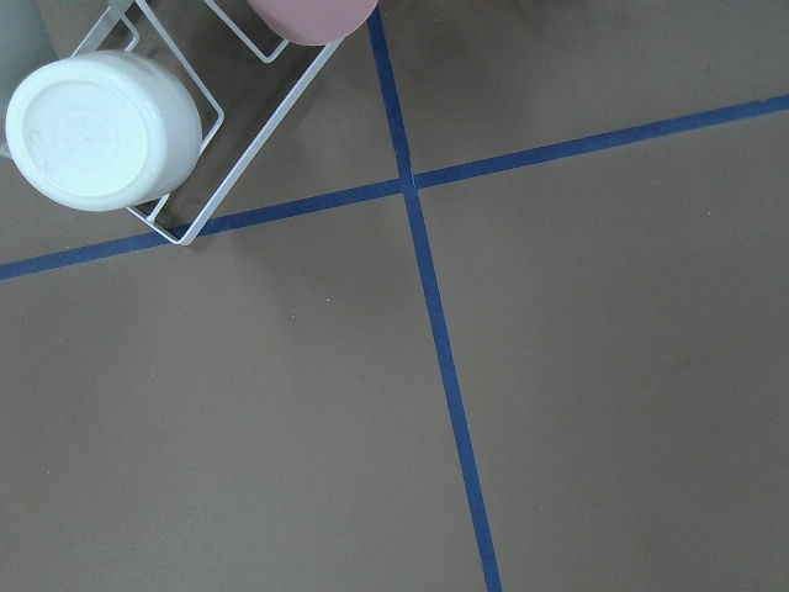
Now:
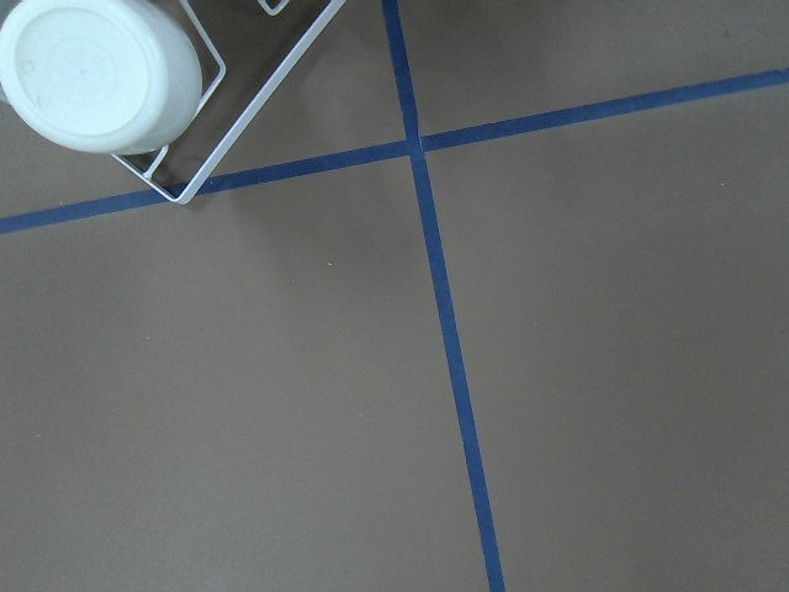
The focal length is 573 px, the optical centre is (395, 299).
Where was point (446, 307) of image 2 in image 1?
[443, 339]
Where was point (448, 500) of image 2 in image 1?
[449, 528]
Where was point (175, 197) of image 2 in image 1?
[178, 239]
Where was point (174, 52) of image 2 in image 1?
[172, 114]
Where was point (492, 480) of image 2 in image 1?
[492, 508]
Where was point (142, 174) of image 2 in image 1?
[145, 217]
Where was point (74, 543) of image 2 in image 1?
[84, 577]
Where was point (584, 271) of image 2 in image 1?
[577, 301]
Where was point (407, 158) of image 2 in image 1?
[400, 196]
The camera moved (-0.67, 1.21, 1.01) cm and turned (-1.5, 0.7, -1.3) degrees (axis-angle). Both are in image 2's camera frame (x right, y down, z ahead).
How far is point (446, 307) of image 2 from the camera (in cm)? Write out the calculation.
In image 1: (443, 339)
Lens distortion: small
With the camera's turn undone = (443, 339) rotated by (1.5, -0.7, 1.3) degrees = (435, 325)
Disparity in y = 325 - 307 = 18 px
Pixels from centre = 325 - 299 = 26 px
Depth = (focal length × move down - pixels from centre × move ahead) / disparity = (573 × 1.21 - 26 × 1.01) / 18 = (693.33 - 26.26) / 18 = 667.07 / 18 = 37.1 cm
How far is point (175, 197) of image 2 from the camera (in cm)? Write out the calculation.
In image 1: (178, 239)
Lens distortion: small
With the camera's turn undone = (178, 239) rotated by (1.5, -0.7, 1.3) degrees = (171, 218)
Disparity in y = 218 - 197 = 21 px
Pixels from centre = 218 - 299 = -81 px
Depth = (focal length × move down - pixels from centre × move ahead) / disparity = (573 × 1.21 - (-81) × 1.01) / 21 = (693.33 - (-81.81)) / 21 = 775.14 / 21 = 36.9 cm
